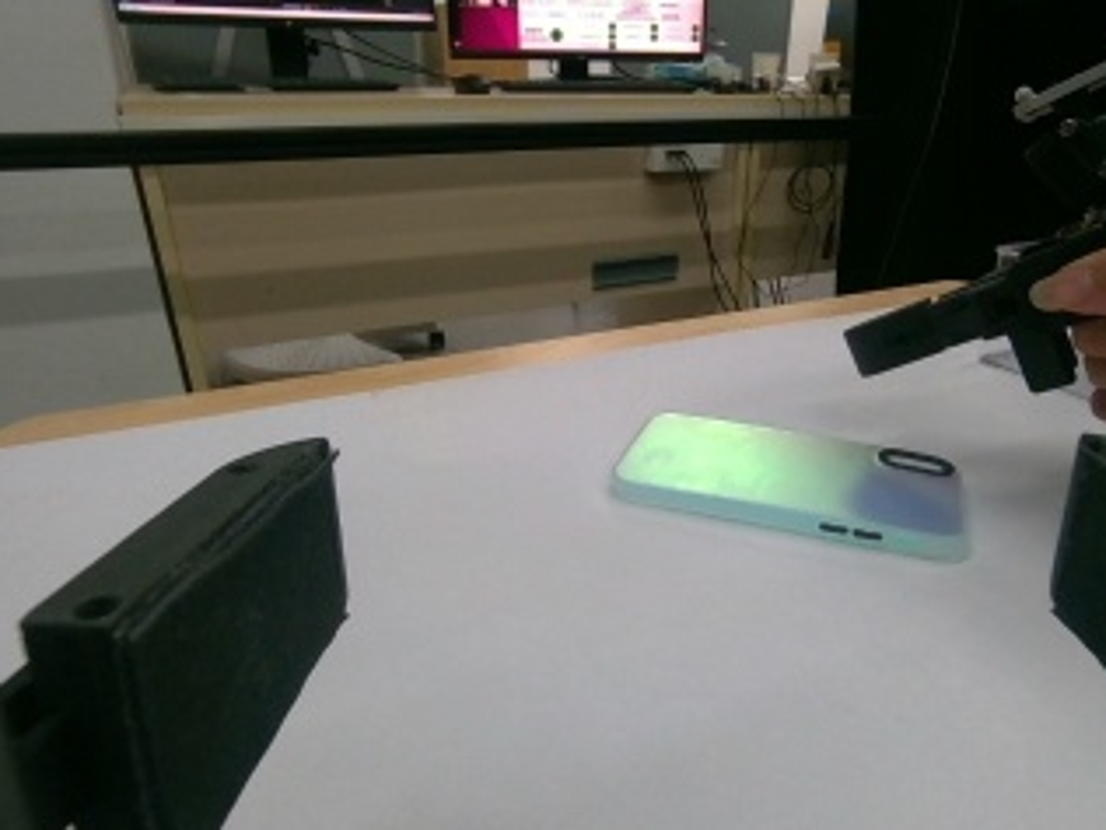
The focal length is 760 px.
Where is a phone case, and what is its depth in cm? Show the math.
Location: (831, 488)
Edge pixels: (629, 453), (963, 512)
Apparent span = sqrt((963 - 629)^2 + (512 - 453)^2) = 339 px
Physical span ≈ 14.2 cm
Depth = focal length * physical span / apparent span = 760 * 14.2 / 339 = 31.8 cm
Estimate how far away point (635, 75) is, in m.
1.869
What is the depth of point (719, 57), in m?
1.880
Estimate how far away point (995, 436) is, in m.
0.392
